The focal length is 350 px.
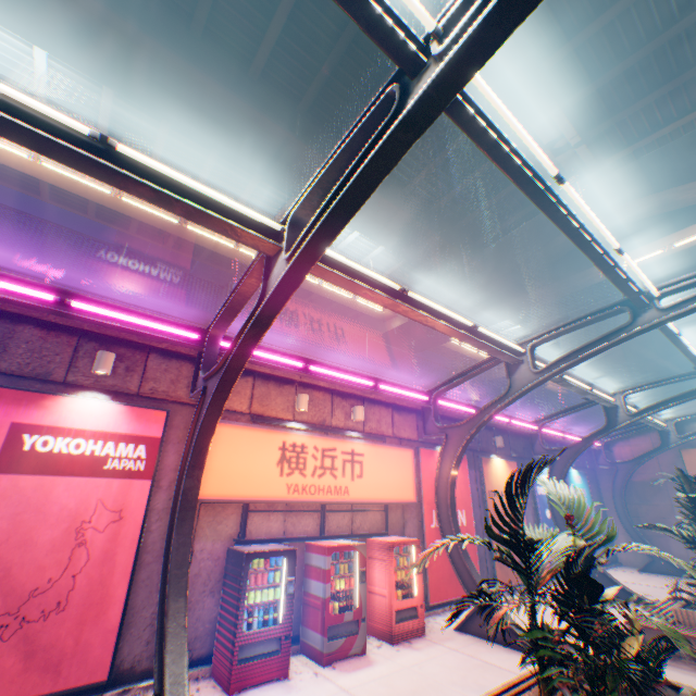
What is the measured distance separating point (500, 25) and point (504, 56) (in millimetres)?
27919

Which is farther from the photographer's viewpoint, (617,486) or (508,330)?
(508,330)

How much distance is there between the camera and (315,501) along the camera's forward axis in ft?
27.8

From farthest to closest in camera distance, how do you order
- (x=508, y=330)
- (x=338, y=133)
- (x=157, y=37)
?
1. (x=508, y=330)
2. (x=338, y=133)
3. (x=157, y=37)

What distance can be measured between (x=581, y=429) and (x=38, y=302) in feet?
83.2

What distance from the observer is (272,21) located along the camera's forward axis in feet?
33.0

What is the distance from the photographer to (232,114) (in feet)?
35.5

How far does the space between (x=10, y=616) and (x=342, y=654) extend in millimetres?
5627

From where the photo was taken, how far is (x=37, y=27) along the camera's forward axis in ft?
29.1

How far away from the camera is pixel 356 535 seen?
910 cm

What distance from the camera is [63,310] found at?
581 centimetres

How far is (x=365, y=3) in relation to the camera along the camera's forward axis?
2914mm

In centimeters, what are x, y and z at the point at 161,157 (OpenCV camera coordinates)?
(-729, -746, 1360)

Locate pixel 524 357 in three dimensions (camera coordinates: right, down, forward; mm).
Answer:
(4662, 244, 9180)

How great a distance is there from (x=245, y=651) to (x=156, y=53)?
551 inches

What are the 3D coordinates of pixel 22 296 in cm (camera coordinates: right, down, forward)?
(-526, -83, 562)

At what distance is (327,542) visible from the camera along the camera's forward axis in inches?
315

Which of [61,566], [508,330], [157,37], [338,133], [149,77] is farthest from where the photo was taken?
[508,330]

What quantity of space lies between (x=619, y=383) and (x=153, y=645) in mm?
24484

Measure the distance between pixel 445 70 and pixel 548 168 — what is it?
2.25 meters

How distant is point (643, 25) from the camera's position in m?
9.98

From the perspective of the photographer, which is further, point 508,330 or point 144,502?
point 508,330

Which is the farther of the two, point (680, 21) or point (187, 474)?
point (680, 21)
